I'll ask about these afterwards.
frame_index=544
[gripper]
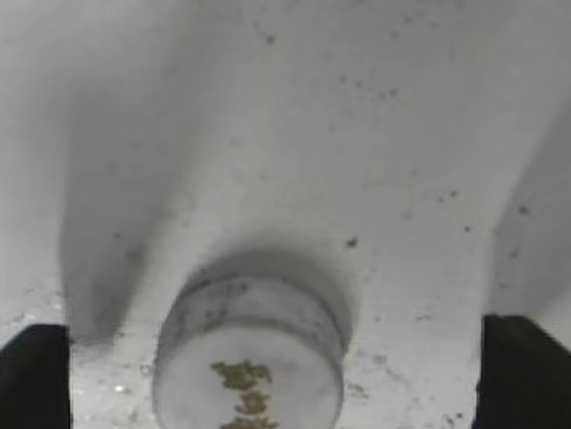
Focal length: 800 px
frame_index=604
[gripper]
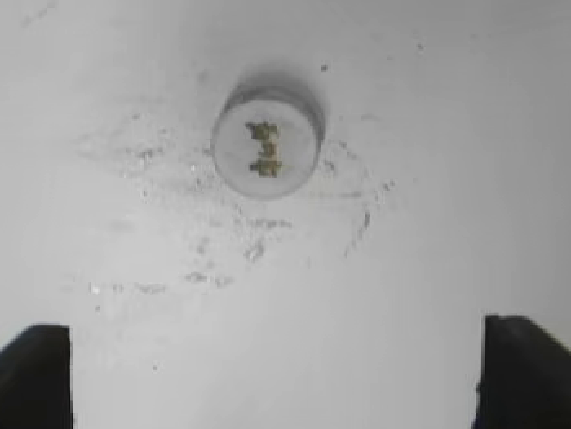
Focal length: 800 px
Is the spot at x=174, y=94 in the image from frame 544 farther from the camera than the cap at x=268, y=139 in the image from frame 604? no
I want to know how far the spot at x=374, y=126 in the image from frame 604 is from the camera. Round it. approximately 8 inches
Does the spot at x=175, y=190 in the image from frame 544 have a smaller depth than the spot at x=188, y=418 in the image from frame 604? yes
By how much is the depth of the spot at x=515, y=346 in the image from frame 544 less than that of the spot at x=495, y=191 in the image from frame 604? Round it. 4 inches
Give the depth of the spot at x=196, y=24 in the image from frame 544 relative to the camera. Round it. approximately 4 inches
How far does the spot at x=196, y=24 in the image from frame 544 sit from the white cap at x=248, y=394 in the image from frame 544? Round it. approximately 2 inches
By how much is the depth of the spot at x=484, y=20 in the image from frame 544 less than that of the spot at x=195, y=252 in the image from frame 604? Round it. 5 inches
